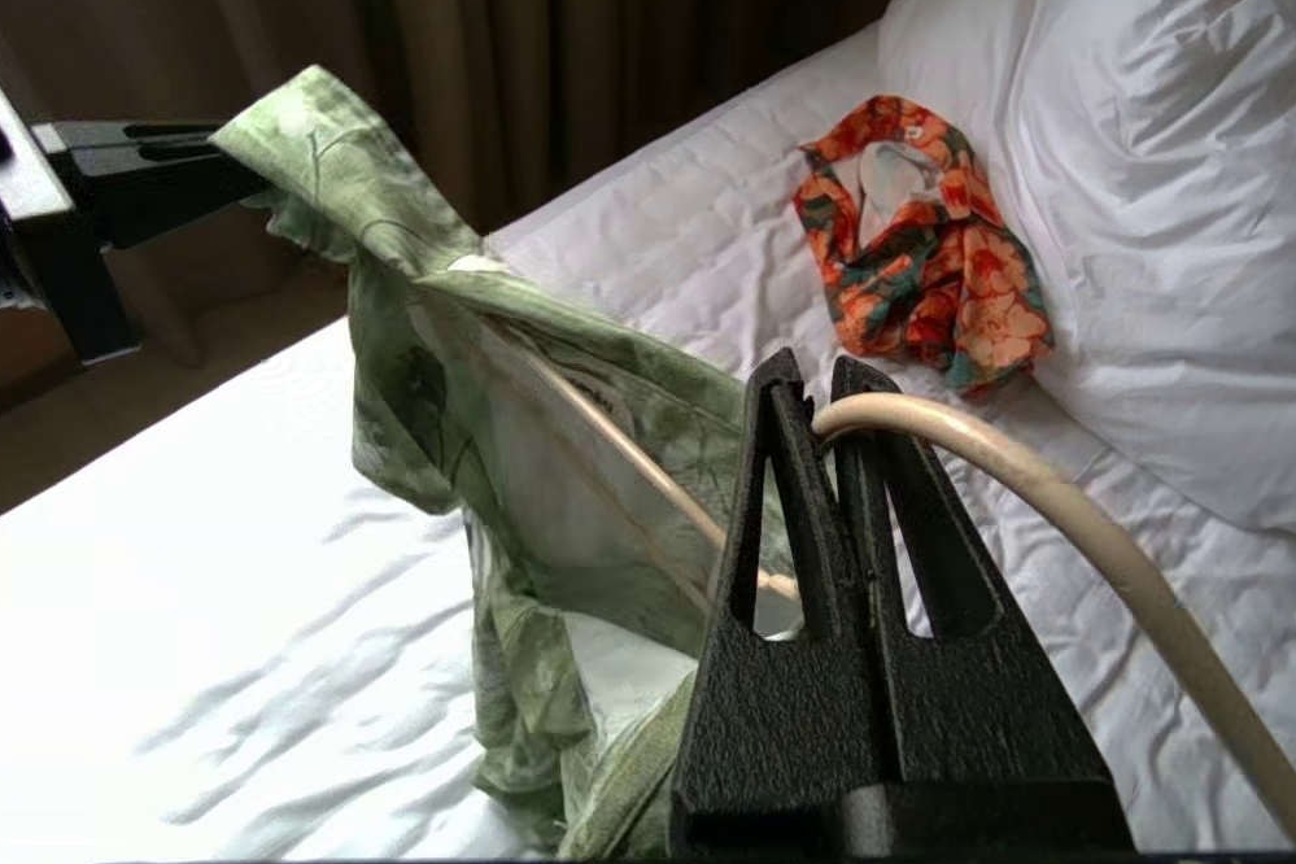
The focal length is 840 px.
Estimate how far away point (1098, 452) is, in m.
0.939
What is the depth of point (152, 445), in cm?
77.3
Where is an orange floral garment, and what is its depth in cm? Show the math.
Location: (934, 292)
Opposite edges: (828, 297), (996, 207)
Size in pixels = √((996 - 828)² + (297 - 207)²) = 191 px
Real size ≈ 22.3 cm
Distance = focal length · real size / size in pixels = 840 · 22.3 / 191 = 98.1 cm
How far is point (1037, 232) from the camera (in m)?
0.953
